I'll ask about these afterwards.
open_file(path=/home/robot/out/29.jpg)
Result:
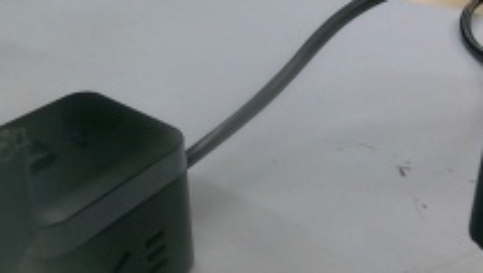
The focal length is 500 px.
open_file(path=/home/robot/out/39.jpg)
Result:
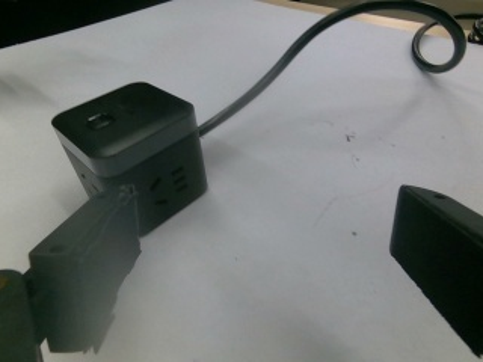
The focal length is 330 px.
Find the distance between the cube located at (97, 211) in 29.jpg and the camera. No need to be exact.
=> 5 inches
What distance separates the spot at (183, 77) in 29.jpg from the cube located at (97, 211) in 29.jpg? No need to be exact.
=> 8 inches
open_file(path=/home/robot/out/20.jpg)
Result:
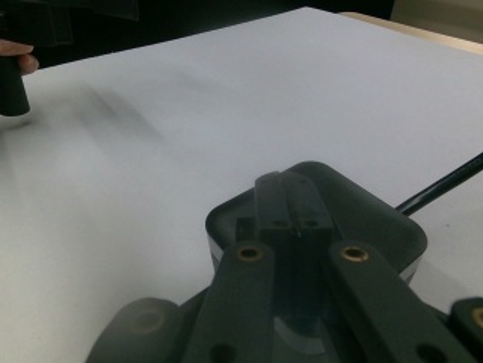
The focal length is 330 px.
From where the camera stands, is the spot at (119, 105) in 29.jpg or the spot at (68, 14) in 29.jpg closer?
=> the spot at (119, 105) in 29.jpg
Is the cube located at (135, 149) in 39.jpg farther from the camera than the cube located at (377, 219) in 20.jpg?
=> yes
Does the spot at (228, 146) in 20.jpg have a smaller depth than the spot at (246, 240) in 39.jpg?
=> no
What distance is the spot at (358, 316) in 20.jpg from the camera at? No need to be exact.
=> 2 inches
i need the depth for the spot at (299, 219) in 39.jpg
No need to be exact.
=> 7 inches
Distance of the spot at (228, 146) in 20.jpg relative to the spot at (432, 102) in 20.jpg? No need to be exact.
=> 7 inches
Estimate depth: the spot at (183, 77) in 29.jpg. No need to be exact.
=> 13 inches
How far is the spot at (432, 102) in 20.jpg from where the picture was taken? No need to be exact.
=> 11 inches
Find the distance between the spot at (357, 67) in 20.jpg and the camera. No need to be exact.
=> 14 inches
